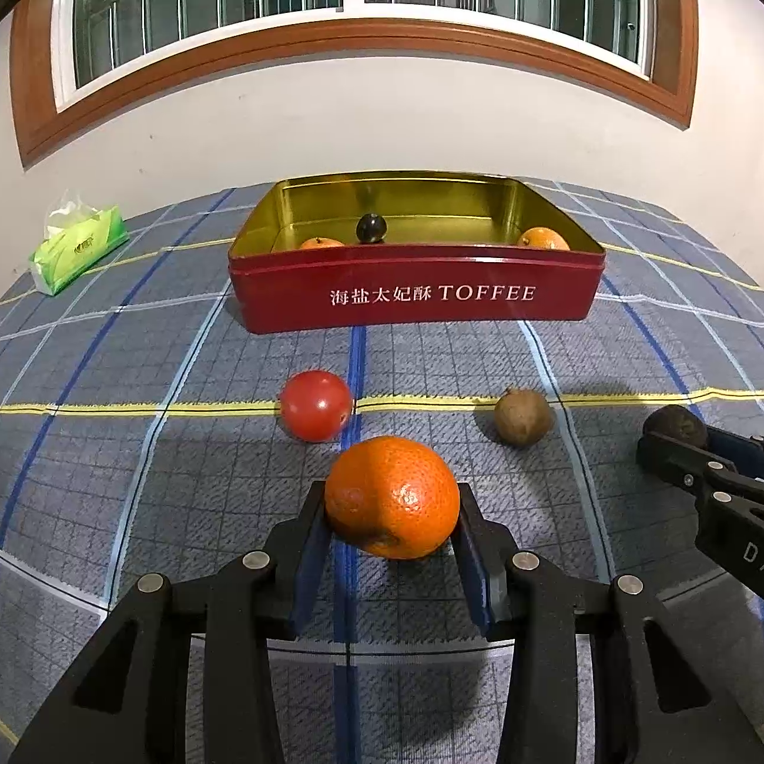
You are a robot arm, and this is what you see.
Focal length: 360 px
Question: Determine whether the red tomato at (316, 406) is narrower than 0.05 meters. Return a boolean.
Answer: true

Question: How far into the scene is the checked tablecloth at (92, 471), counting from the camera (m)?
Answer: 0.142 meters

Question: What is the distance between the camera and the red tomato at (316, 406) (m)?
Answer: 0.144 meters

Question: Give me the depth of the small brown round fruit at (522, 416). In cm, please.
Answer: 14.6 centimeters

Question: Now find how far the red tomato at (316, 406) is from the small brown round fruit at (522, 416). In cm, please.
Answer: 8.6 centimeters

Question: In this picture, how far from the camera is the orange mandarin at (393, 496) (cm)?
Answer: 9.1 centimeters

